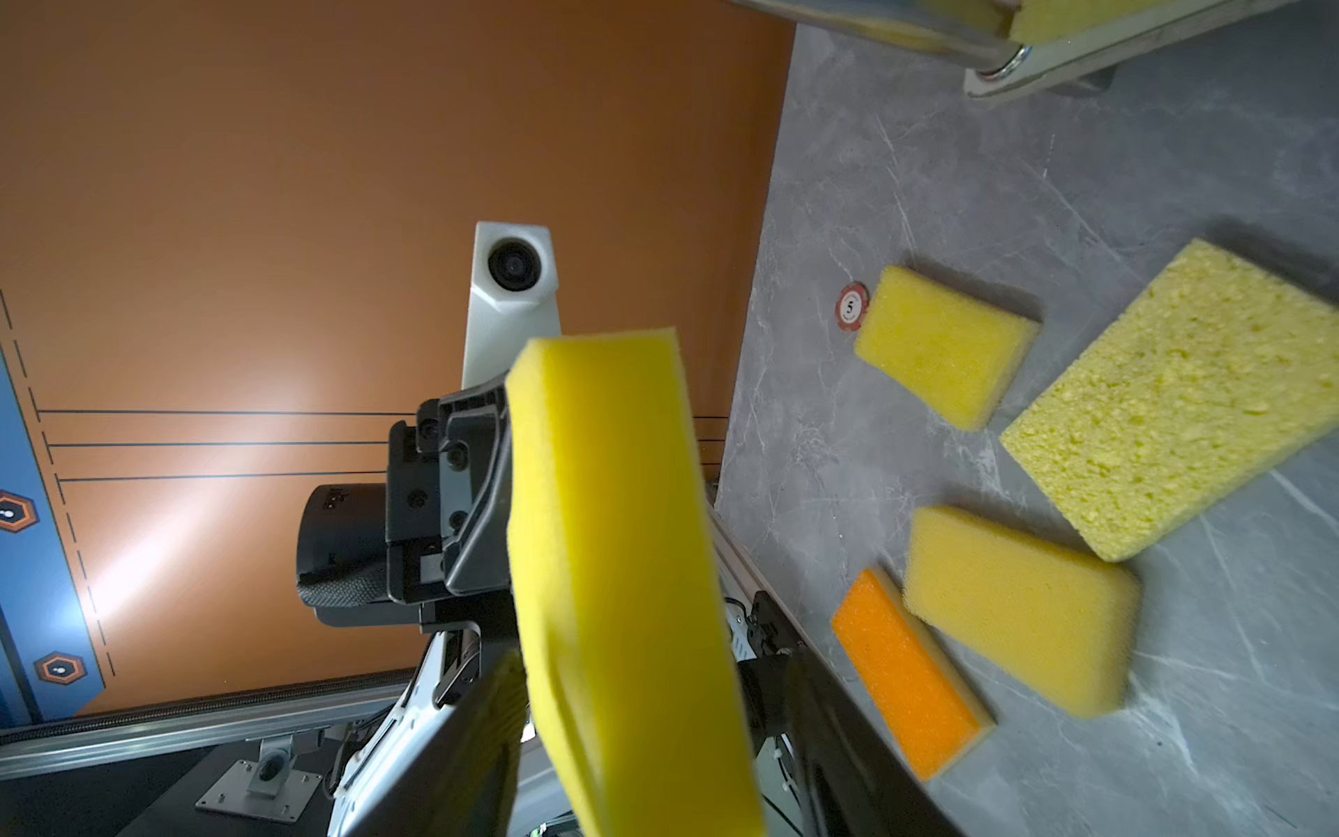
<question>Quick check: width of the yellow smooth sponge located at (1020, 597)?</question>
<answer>about 7.2 centimetres</answer>
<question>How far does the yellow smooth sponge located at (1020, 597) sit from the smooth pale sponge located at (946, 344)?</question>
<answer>about 14.6 centimetres</answer>
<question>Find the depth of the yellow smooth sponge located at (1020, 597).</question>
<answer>about 25.7 centimetres</answer>
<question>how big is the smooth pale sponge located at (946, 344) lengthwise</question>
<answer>about 11.1 centimetres</answer>
